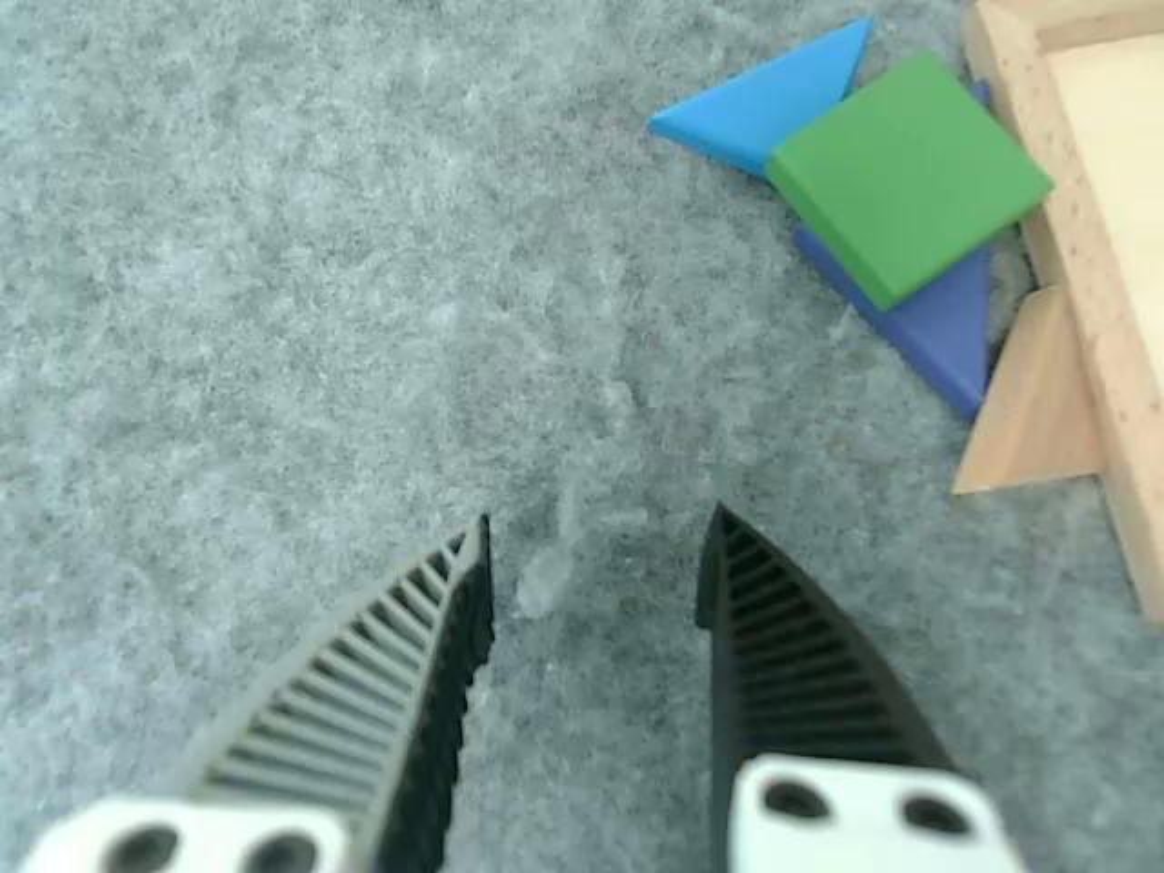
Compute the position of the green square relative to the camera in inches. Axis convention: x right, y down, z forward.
2.2, -1.8, 5.7
